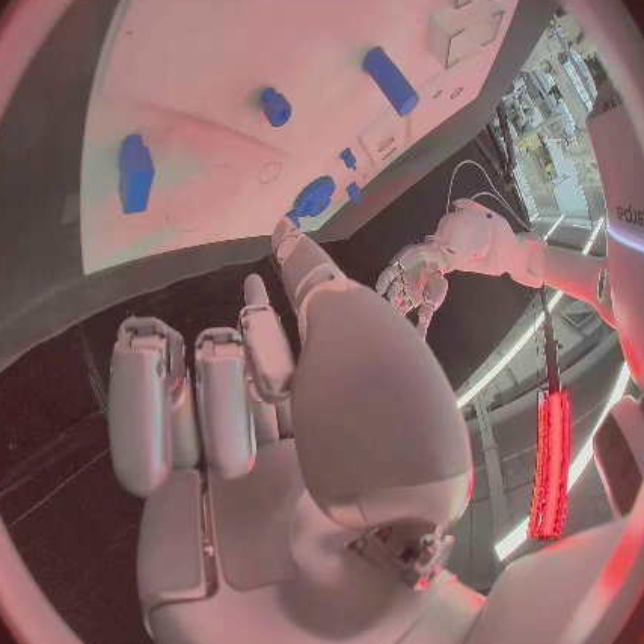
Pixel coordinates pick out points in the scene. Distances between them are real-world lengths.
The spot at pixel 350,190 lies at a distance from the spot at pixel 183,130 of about 28.0 centimeters.
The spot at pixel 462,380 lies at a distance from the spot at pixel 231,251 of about 139.0 centimeters.
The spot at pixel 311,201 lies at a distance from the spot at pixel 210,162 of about 14.4 centimeters.
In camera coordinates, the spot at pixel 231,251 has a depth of 24.9 centimeters.
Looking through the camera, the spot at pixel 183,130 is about 7.3 centimeters away.
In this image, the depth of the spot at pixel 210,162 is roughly 10.6 centimeters.
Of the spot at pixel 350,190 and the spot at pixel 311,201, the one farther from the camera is the spot at pixel 350,190.
